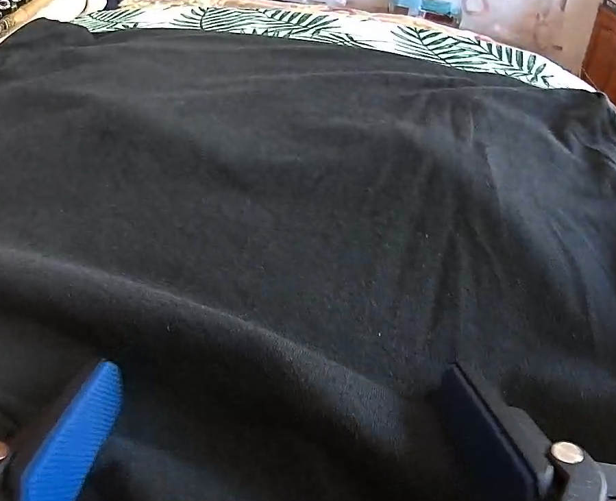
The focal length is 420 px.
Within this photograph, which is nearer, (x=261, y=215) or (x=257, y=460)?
(x=257, y=460)

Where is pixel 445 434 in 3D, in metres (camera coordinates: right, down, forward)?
(0.036, 0.048, 0.099)

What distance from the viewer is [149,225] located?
0.138 m

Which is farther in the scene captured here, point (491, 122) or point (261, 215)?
point (491, 122)

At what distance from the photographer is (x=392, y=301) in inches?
4.89

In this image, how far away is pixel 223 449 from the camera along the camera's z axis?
98 millimetres

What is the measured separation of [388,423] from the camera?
0.325 feet

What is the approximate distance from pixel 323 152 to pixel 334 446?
4.25 inches

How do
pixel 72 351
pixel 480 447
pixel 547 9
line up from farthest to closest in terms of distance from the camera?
pixel 547 9, pixel 72 351, pixel 480 447

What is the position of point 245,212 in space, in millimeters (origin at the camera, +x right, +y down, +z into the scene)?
(-21, -13, 143)

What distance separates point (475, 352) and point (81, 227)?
0.136 metres

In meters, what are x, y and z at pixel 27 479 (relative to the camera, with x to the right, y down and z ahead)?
(-0.051, 0.043, 0.057)

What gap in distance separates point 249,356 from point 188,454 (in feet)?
0.099

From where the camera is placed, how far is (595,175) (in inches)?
6.54

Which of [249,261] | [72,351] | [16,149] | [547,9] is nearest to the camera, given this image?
[72,351]

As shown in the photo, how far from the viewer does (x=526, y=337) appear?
0.388ft

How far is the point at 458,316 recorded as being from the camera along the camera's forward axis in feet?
0.401

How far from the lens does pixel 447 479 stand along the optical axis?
9.0 cm

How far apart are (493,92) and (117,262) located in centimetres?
19.7

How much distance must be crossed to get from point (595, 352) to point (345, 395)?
0.282 feet

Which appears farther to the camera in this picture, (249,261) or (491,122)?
(491,122)

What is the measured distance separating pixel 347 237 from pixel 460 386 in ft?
0.201

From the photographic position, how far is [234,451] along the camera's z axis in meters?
0.098
